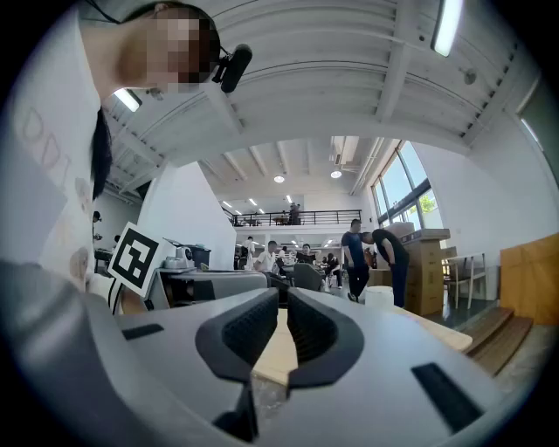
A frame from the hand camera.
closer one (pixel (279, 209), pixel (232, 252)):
pixel (232, 252)
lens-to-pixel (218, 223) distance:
4.2 m
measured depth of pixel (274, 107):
1.3 m
